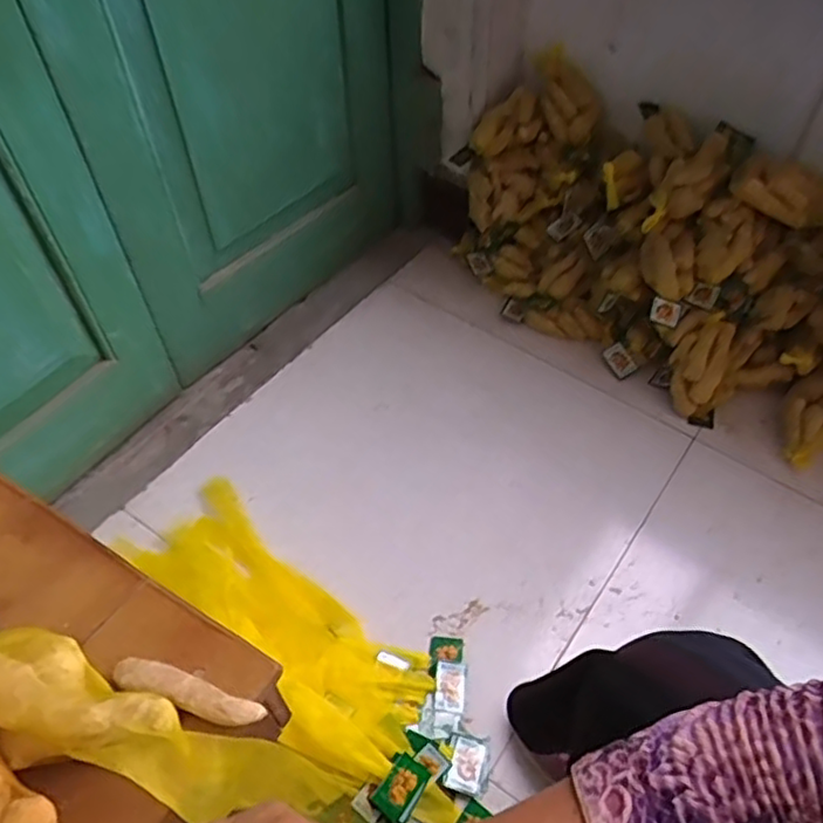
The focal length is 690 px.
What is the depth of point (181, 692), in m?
0.417
